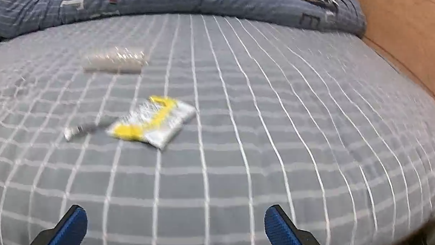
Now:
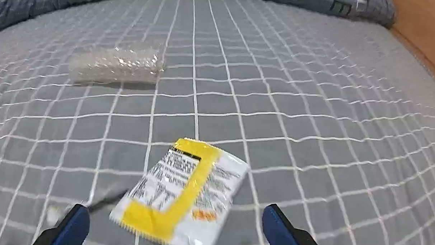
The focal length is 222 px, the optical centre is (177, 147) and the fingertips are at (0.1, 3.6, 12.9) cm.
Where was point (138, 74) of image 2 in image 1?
[130, 64]
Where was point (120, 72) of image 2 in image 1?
[118, 62]
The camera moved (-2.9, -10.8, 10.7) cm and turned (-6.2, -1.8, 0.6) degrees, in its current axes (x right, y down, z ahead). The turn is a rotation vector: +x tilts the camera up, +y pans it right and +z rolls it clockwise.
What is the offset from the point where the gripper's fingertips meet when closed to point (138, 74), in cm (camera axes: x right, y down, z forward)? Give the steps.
In image 1: (130, 64)
Lens distortion: too large to triangulate
Depth ~ 28.0 cm
Right of the camera ~ -5.2 cm
Down from the camera ~ -9.6 cm
From the fingertips = (right, down, depth) - fingertips = (-5.2, -9.6, 28.0) - (0.1, 3.6, 12.9) = (-5.3, -13.2, 15.1) cm
Between the fingers? no
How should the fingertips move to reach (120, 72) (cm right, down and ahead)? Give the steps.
In image 1: (118, 62)
Lens distortion: too large to triangulate
Depth ~ 28.0 cm
Right of the camera ~ -7.7 cm
Down from the camera ~ -10.1 cm
From the fingertips = (right, down, depth) - fingertips = (-7.7, -10.1, 28.0) - (0.1, 3.6, 12.9) = (-7.8, -13.7, 15.1) cm
Between the fingers? no
